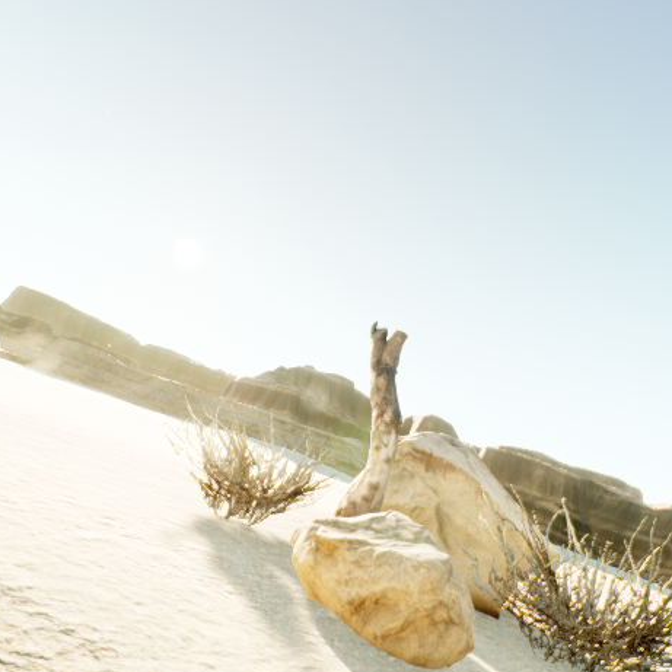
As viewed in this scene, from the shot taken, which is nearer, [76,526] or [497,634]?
[76,526]

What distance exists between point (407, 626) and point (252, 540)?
80.4 inches

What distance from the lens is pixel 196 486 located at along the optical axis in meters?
6.24

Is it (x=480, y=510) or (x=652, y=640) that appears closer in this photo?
(x=652, y=640)

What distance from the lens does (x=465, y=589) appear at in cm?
248

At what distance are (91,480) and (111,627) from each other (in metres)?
2.88

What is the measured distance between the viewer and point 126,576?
6.92 ft

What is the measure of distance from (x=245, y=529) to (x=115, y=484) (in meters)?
1.35

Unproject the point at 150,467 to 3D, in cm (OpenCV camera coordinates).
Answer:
(-275, 198, 651)

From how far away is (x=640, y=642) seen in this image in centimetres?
317

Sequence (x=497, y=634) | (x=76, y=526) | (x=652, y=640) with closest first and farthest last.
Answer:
(x=76, y=526) → (x=652, y=640) → (x=497, y=634)

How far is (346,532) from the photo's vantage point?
291cm

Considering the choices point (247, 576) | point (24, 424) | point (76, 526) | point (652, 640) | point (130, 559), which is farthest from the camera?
point (24, 424)

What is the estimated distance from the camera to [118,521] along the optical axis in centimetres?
303

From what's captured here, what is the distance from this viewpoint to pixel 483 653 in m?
3.12

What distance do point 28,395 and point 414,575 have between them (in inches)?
534

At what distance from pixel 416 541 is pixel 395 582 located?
1.20 ft

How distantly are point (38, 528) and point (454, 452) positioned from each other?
4.16 meters

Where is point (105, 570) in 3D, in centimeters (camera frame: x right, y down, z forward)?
(-112, 115, 209)

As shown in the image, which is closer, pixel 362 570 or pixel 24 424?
pixel 362 570

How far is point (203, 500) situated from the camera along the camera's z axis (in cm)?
522

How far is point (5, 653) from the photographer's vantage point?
1.20m

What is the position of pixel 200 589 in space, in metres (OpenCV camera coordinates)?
(-0.72, 1.36, 2.32)
